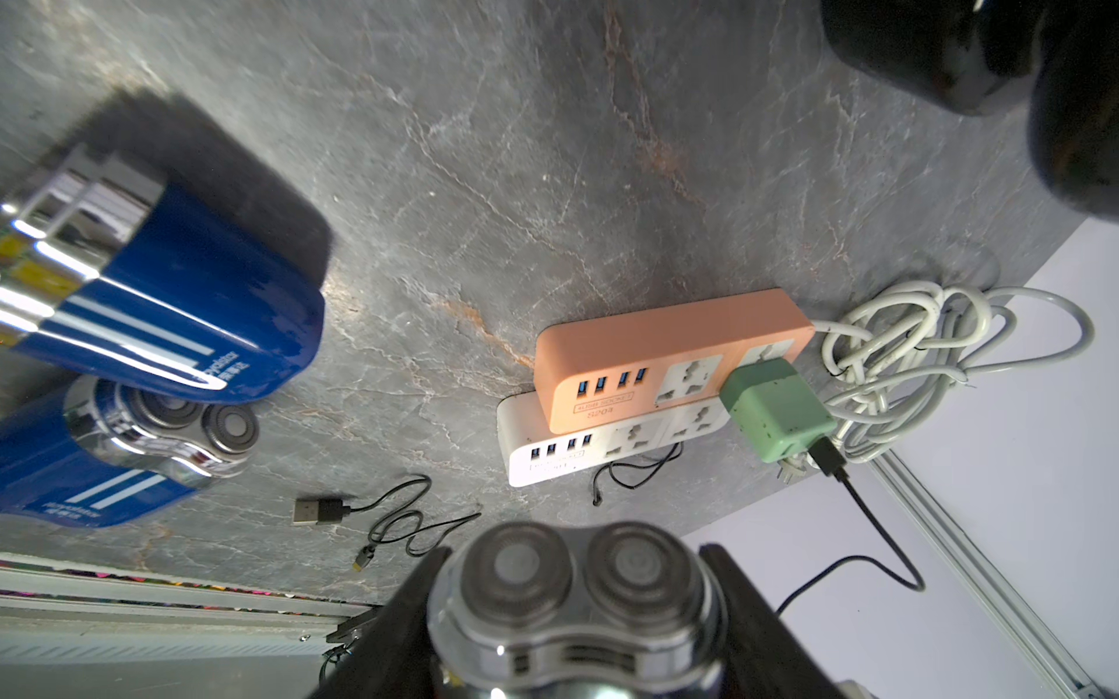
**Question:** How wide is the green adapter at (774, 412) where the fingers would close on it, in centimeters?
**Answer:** About 4cm across.

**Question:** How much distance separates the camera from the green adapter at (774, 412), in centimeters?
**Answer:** Looks like 21cm.

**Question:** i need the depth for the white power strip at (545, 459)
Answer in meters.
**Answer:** Around 0.23m.

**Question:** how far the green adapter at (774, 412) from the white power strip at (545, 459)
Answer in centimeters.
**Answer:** It comes to 13cm.

